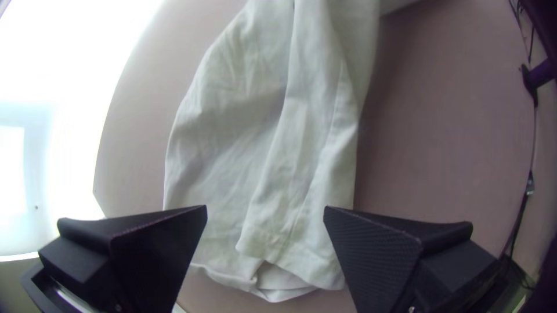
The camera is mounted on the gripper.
How far is the white t-shirt at (266, 133) from the table at (435, 133), in centimetres?
Answer: 16.6 centimeters
Estimate the distance from the camera to the white t-shirt at (266, 133). I need it in centimetres.
Answer: 17.6 centimeters
I want to know how far point (206, 125) is from the camera. I need it in centimetres.
Answer: 18.7 centimeters
Estimate depth: point (292, 54). I need it in centimetres.
Answer: 14.9 centimeters
At what distance from the camera does the table at (435, 133) appear, in centimetres?
Answer: 13.9 centimeters
From this vantage point, how far off is point (122, 213), in centimetres?
Answer: 32.0 centimeters
Are the camera and point (179, 34) separated by more than 19 centimeters? (yes/no)
Answer: Yes
